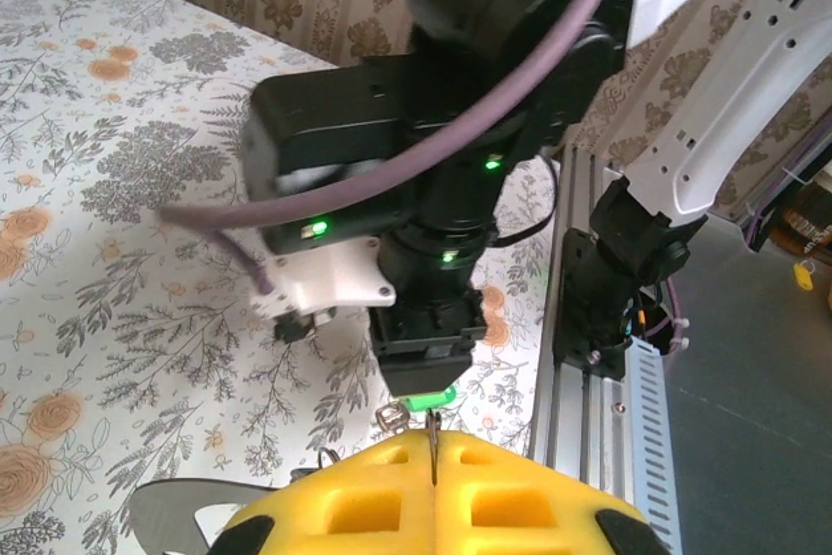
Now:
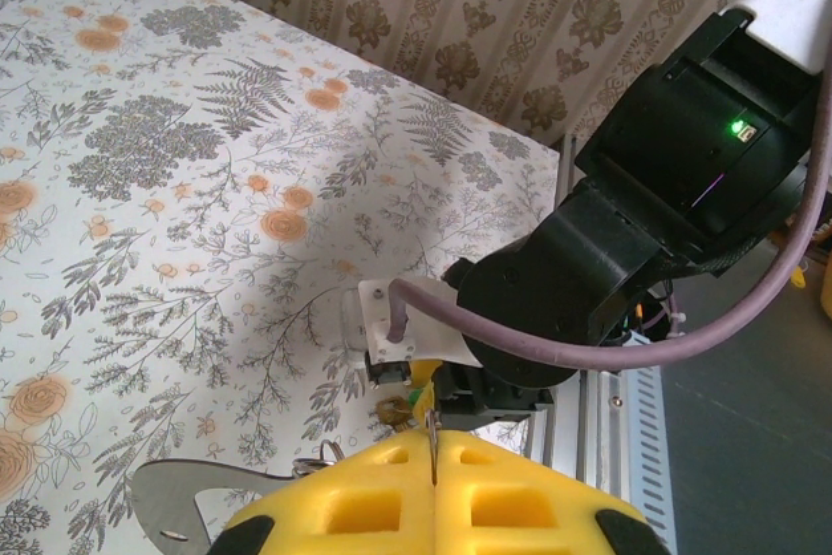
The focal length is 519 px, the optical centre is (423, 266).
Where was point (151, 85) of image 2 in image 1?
[160, 111]
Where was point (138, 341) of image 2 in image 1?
[148, 358]
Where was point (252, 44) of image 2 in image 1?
[257, 68]
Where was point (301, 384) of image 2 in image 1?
[306, 396]
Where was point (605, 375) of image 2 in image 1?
[608, 381]
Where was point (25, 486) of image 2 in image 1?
[42, 498]
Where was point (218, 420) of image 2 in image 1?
[225, 432]
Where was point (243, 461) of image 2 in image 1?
[249, 472]
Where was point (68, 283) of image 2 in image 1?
[81, 303]
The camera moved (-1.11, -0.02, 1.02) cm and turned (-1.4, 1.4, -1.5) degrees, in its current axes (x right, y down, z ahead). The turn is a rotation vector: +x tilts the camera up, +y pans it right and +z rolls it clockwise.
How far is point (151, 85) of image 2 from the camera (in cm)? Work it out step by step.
Match in image 1: (160, 111)
Lens distortion: small
Without the rotation = (160, 111) rotated by (1.4, -1.4, 1.5) degrees = (146, 88)
Parallax in x = 146 - 151 = -5 px, too small to triangulate
Estimated depth ≈ 52.2 cm
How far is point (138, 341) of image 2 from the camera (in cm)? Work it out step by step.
Match in image 1: (148, 358)
Lens distortion: small
Without the rotation = (148, 358) rotated by (1.4, -1.4, 1.5) degrees = (130, 339)
Parallax in x = 130 - 138 = -8 px, too small to triangulate
Estimated depth ≈ 35.0 cm
